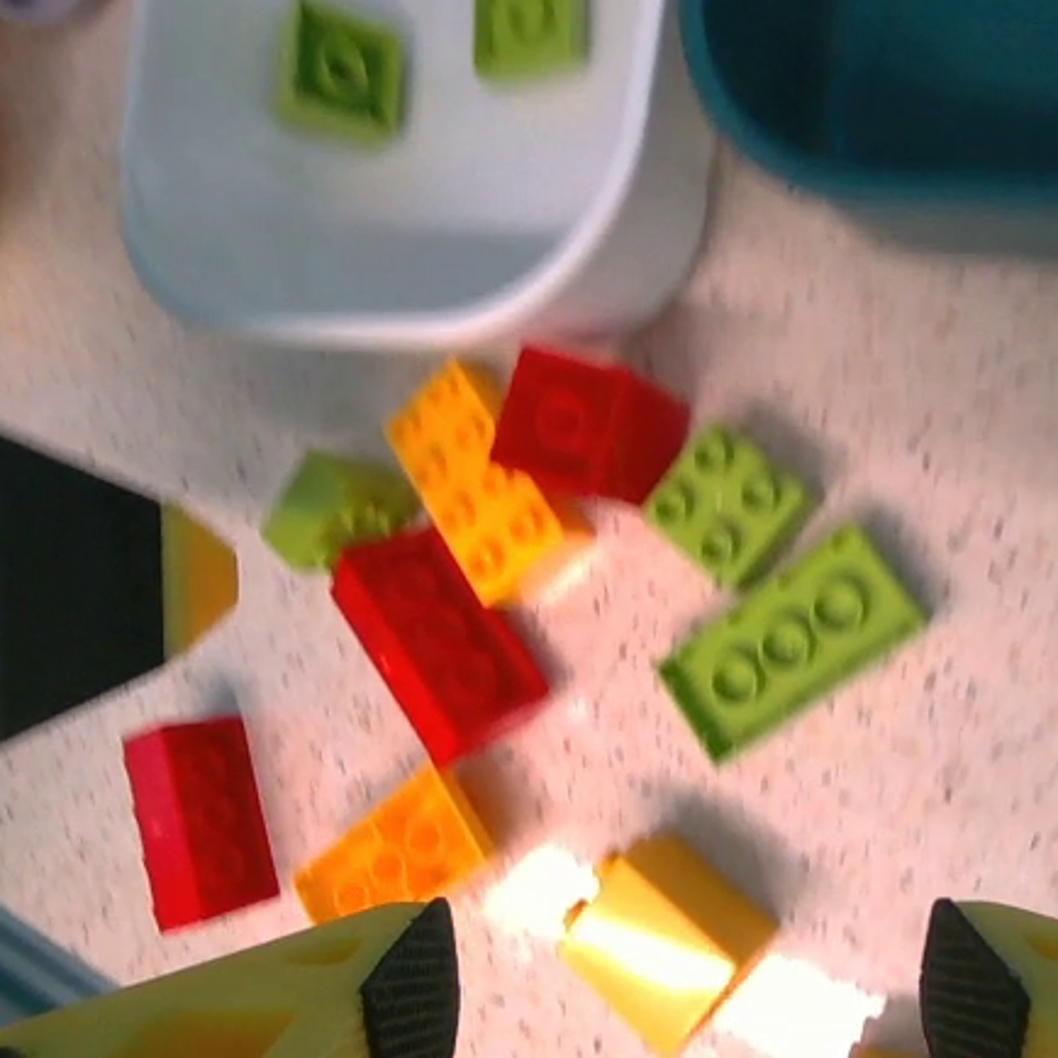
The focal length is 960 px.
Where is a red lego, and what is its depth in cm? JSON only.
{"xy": [191, 769], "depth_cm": 29.9}
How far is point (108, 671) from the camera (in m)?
0.187
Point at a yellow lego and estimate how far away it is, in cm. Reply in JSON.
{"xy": [666, 939], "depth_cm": 22.3}
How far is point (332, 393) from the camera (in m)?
0.311
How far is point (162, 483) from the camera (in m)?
0.342
